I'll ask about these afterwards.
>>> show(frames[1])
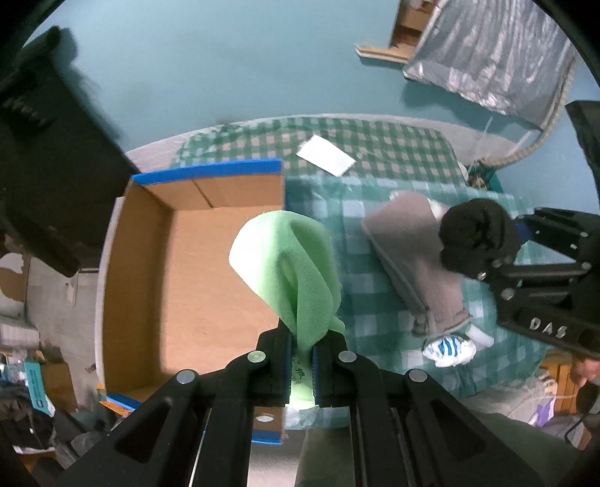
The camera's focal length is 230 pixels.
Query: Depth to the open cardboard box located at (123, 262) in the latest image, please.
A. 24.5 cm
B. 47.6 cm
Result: A
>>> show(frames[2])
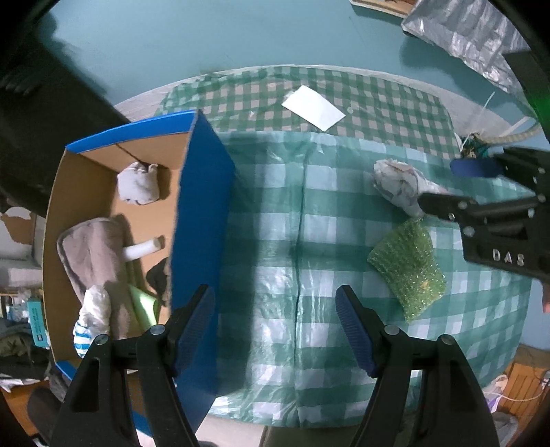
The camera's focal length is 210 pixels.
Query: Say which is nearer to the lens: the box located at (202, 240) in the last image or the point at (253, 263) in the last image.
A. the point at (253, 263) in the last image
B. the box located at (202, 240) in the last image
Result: B
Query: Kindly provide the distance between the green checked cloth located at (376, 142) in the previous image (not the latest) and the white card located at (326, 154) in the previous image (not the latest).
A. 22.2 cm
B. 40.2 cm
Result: A
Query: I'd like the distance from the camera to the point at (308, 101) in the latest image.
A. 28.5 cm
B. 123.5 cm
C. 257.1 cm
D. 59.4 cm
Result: D
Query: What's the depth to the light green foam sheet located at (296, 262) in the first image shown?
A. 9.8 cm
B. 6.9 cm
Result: A
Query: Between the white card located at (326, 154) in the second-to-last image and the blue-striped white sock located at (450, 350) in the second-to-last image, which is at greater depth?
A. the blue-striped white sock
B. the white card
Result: B
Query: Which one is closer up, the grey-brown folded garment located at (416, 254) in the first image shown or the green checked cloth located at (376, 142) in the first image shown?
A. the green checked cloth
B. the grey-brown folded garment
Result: B
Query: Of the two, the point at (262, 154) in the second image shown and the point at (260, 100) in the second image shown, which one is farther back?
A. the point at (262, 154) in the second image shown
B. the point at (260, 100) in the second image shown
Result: B
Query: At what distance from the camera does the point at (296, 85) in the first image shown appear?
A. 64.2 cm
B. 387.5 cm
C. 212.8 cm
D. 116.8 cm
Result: A
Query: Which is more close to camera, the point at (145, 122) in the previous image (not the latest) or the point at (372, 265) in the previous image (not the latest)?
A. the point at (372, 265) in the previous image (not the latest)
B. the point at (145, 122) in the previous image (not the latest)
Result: A
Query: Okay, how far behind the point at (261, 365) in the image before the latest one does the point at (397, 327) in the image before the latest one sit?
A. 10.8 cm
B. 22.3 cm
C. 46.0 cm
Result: B
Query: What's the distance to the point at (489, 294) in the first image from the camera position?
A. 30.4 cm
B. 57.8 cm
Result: A
